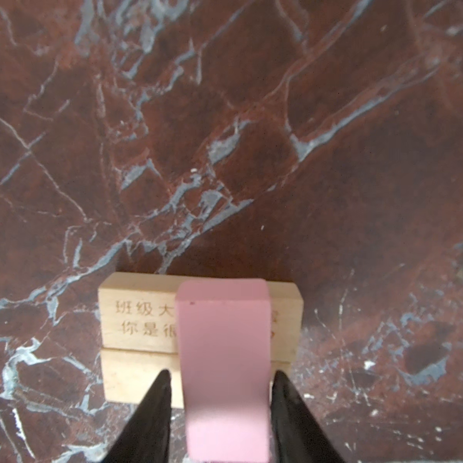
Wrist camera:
In which direction and by how much should the end effector translate sideways to align with the pink oblong wooden block at (x=224, y=340)? (Unit: mm) Answer: Right by 3 mm
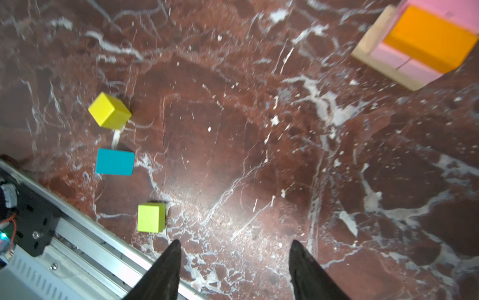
In which direction and by how much should the end effector translate sideways to align with the yellow cube at (x=110, y=111)? (Unit: mm) Answer: Left by 154 mm
